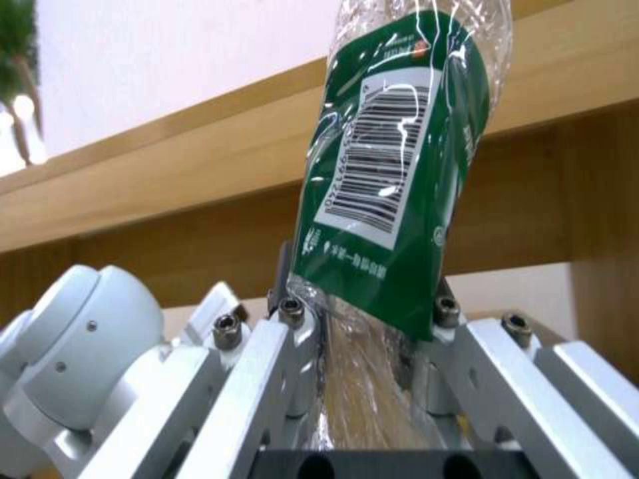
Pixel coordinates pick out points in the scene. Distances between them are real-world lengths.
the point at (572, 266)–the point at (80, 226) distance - 82.2 centimeters
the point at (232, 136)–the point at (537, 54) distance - 31.0 centimeters
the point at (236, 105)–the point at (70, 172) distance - 29.0 centimeters
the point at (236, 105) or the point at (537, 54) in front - The point at (537, 54)
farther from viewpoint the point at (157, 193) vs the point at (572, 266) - The point at (572, 266)
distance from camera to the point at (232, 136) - 37.9 centimeters
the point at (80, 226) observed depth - 46.5 centimeters
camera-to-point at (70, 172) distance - 47.4 centimeters
